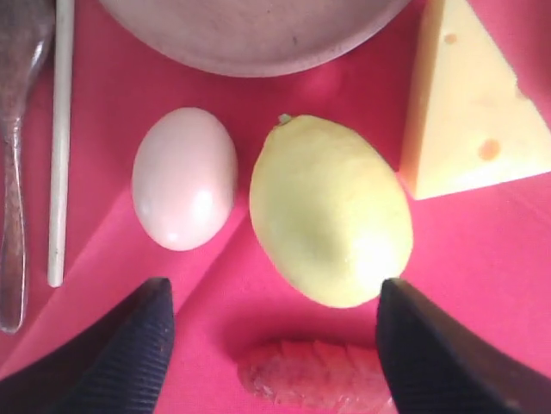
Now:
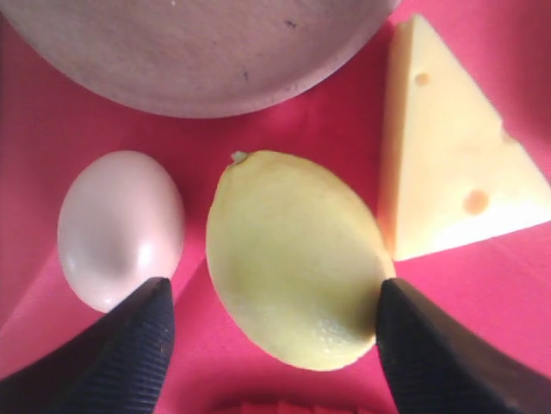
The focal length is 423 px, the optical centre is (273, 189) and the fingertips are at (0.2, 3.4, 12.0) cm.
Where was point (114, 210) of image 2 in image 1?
[181, 161]
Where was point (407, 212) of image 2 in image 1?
[429, 157]
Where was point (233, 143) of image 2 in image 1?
[281, 104]
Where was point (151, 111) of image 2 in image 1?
[212, 71]
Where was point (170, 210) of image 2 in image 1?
[227, 161]
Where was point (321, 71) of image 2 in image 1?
[362, 34]
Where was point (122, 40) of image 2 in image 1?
[189, 11]
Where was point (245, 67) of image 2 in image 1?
[294, 32]
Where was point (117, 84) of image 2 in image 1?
[184, 48]
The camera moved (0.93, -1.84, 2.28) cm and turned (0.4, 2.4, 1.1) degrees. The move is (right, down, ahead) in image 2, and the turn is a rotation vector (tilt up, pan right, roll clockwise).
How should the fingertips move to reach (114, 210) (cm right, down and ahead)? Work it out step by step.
Same point in image 1: (181, 161)
Lens distortion: small
With the camera's turn undone = (181, 161) rotated by (-0.4, -2.4, -1.1) degrees = (162, 166)
Disparity in x = 162 − 114 = 48 px
Pixels from centre = 162 − 273 = -111 px
Depth = (focal length × move right − pixels from centre × move ahead) ÷ disparity = (423 × 0.93 − (-111) × 2.28) ÷ 48 = (393.39 − (-253.08)) ÷ 48 = 646.47 ÷ 48 = 13.5 cm
Right of the camera = (x − centre x) × depth ÷ focal length = (114 − 273) × 13.5 ÷ 423 = -5.1 cm
Down from the camera = (y − centre y) × depth ÷ focal length = (210 − 189) × 13.5 ÷ 423 = 0.7 cm
From the fingertips = (right, down, depth) − fingertips = (-5.1, 0.7, 13.5) − (0.2, 3.4, 12.0) = (-5.3, -2.7, 1.5) cm
If I closed now, would that point be between the fingertips? no
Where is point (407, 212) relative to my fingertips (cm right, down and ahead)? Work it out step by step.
Same point in image 1: (429, 157)
Lens distortion: small
With the camera's turn undone = (429, 157) rotated by (-0.4, -2.4, -1.1) degrees = (408, 158)
Disparity in y = 158 − 212 = -54 px
Pixels from centre = 158 − 189 = -31 px
Depth = (focal length × move down − pixels from centre × move ahead) ÷ disparity = (423 × (-1.84) − (-31) × 2.28) ÷ (-54) = (-778.32 − (-70.68)) ÷ (-54) = -707.64 ÷ (-54) = 13.1 cm
Right of the camera = (x − centre x) × depth ÷ focal length = (407 − 273) × 13.1 ÷ 423 = 4.1 cm
Down from the camera = (y − centre y) × depth ÷ focal length = (212 − 189) × 13.1 ÷ 423 = 0.7 cm
From the fingertips = (right, down, depth) − fingertips = (4.1, 0.7, 13.1) − (0.2, 3.4, 12.0) = (3.9, -2.7, 1.1) cm
If I closed now, would that point be between the fingertips? no
